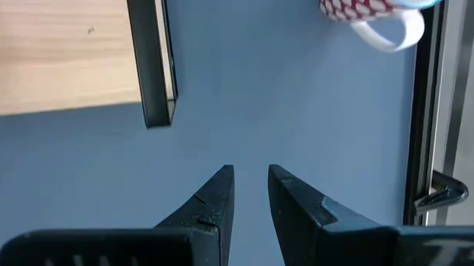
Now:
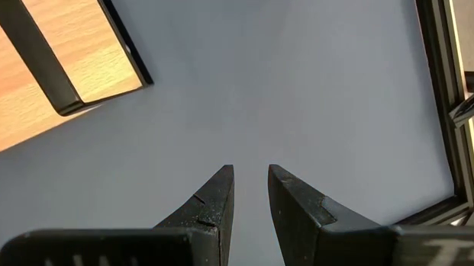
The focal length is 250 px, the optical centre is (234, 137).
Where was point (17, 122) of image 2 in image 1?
[37, 90]
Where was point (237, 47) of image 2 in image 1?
[261, 89]
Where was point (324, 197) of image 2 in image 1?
on the gripper
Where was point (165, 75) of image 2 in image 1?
[190, 91]
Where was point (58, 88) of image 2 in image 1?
[155, 107]
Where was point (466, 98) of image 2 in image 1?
[429, 193]
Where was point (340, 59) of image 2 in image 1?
[342, 127]
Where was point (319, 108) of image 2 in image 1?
[312, 164]
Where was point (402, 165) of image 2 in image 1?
hidden
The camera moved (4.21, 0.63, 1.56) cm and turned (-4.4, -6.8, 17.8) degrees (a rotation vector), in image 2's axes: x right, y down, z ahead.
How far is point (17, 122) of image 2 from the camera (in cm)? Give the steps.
In image 1: (37, 90)
Lens distortion: small
Corrected for the turn = (37, 90) rotated by (4.4, 6.8, -17.8) degrees = (72, 129)
Disparity in x = 72 − 17 = 55 px
Pixels from centre = 72 − 234 = -162 px
Depth = (focal length × move right − pixels from centre × move ahead) / disparity = (250 × 4.21 − (-162) × 1.56) / 55 = (1052.5 − (-252.72)) / 55 = 1305.22 / 55 = 23.7 cm
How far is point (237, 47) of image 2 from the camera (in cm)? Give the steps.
In image 1: (261, 89)
Lens distortion: small
Corrected for the turn = (261, 89) rotated by (4.4, 6.8, -17.8) degrees = (272, 57)
Disparity in x = 272 − 237 = 35 px
Pixels from centre = 272 − 234 = 38 px
Depth = (focal length × move right − pixels from centre × move ahead) / disparity = (250 × 4.21 − 38 × 1.56) / 35 = (1052.5 − 59.28) / 35 = 993.22 / 35 = 28.4 cm
